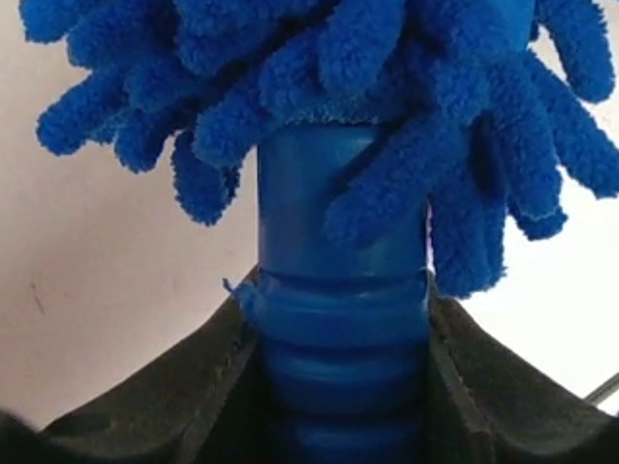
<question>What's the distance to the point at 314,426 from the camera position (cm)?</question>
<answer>Around 10.6 centimetres.</answer>
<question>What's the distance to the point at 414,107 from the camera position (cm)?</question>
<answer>Around 9.7 centimetres.</answer>
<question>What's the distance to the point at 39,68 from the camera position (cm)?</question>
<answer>Around 44.3 centimetres.</answer>
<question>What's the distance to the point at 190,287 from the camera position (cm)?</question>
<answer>Around 41.8 centimetres.</answer>
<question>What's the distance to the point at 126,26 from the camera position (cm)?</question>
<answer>Around 9.7 centimetres.</answer>
